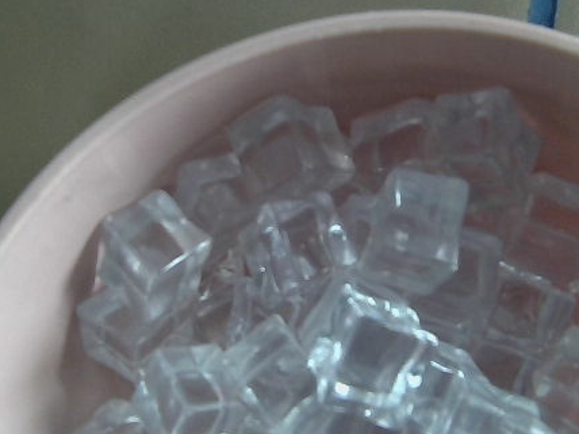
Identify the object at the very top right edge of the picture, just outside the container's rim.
It is a thin blue object, only partly in view.

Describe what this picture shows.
A close view into a pale pink round container filled with clear, ice-like cubes.

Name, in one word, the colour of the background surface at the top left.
Grey

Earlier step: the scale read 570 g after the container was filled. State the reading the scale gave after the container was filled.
The scale read 570 g.

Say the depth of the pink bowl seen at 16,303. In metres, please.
0.139 m

